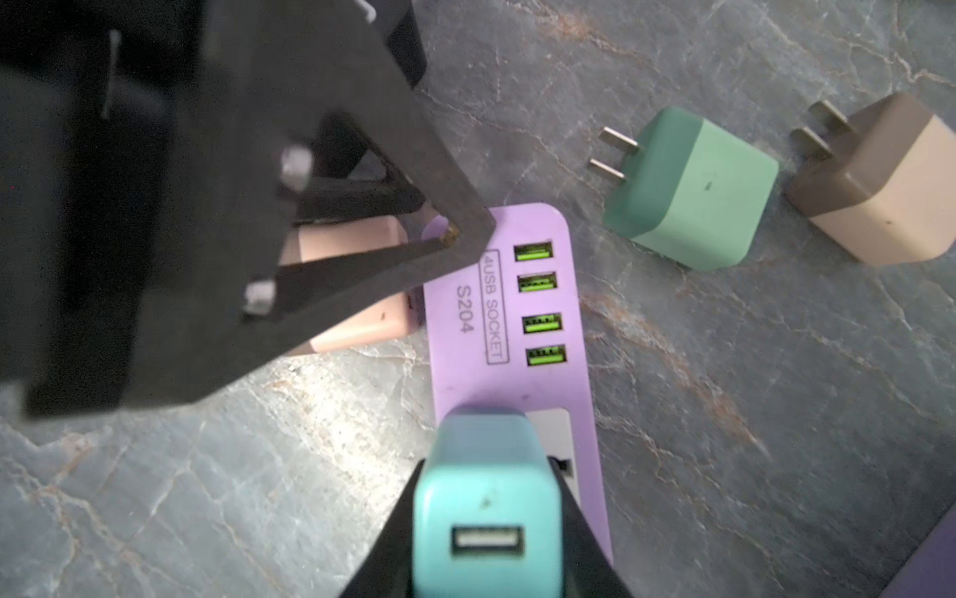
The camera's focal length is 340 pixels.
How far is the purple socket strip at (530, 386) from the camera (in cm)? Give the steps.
Actual span ~ 4.8 cm
Opposite edges: (434, 400), (588, 379)
Span in the image = sqrt((588 - 434)**2 + (400 - 379)**2) = 155 px
Depth = focal length * actual span / span in the image = 340 * 4.8 / 155 = 10.5 cm
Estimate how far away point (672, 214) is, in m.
0.115
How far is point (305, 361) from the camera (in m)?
0.136
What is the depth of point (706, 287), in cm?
14.0
